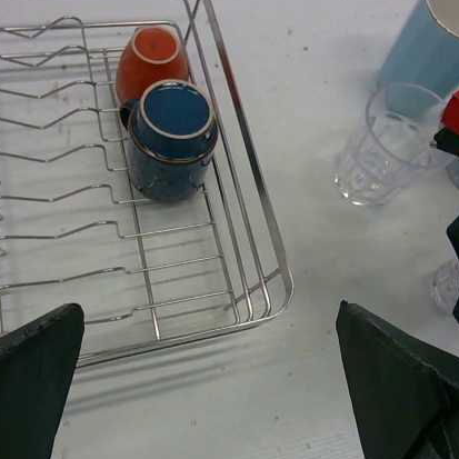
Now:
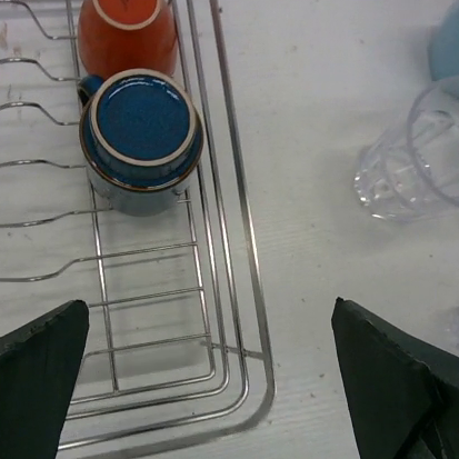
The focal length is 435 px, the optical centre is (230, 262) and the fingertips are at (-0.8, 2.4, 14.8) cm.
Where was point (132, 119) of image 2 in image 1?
[168, 110]
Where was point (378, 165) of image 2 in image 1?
[350, 159]
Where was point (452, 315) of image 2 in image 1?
[432, 277]
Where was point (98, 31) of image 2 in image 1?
[134, 68]
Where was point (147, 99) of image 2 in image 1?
[177, 98]
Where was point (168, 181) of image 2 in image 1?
[195, 156]
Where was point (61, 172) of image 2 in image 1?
[107, 181]
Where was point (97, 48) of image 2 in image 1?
[133, 81]
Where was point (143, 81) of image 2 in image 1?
[174, 86]
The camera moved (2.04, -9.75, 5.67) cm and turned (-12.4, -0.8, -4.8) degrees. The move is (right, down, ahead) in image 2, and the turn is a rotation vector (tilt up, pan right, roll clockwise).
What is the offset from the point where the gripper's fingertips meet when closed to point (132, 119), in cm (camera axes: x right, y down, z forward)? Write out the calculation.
Same point in image 1: (168, 110)
Lens distortion: small
Without the rotation = (168, 110) rotated by (12.4, 0.8, 4.8) degrees = (186, -11)
Parallax in y = -11 - 119 = -130 px
Pixels from centre = -11 - 262 = -273 px
Depth = (focal length · move down - pixels from centre · move ahead) / parallax = (435 · (-9.75) - (-273) · 5.67) / (-130) = (-4241.25 - (-1547.91)) / (-130) = -2693.34 / (-130) = 20.7 cm
Right of the camera = (x - centre x) · depth / focal length = (132 - 230) · 20.7 / 435 = -4.7 cm
Down from the camera = (y - centre y) · depth / focal length = (119 - 262) · 20.7 / 435 = -6.8 cm
Offset = (right, down, depth) - fingertips = (-4.7, -6.8, 20.7) - (-0.8, 2.4, 14.8) = (-3.9, -9.2, 5.9) cm
Between the fingers? no
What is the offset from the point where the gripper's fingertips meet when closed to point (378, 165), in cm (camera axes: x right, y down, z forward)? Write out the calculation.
Same point in image 1: (350, 159)
Lens distortion: small
Without the rotation = (350, 159) rotated by (12.4, 0.8, 4.8) degrees = (379, 64)
Parallax in y = 64 - 165 = -101 px
Pixels from centre = 64 - 262 = -198 px
Depth = (focal length · move down - pixels from centre · move ahead) / parallax = (435 · (-9.75) - (-198) · 5.67) / (-101) = (-4241.25 - (-1122.66)) / (-101) = -3118.59 / (-101) = 30.9 cm
Right of the camera = (x - centre x) · depth / focal length = (378 - 230) · 30.9 / 435 = 10.5 cm
Down from the camera = (y - centre y) · depth / focal length = (165 - 262) · 30.9 / 435 = -6.9 cm
Offset = (right, down, depth) - fingertips = (10.5, -6.9, 30.9) - (-0.8, 2.4, 14.8) = (11.3, -9.3, 16.1) cm
Between the fingers? no
